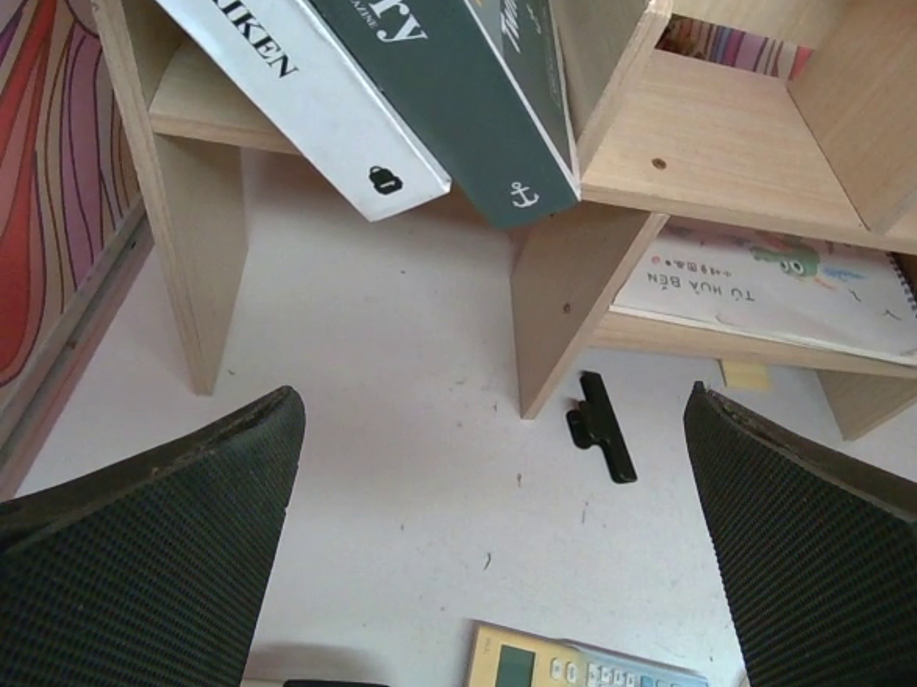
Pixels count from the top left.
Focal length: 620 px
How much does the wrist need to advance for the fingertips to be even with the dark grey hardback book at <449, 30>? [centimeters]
10.7 cm more.
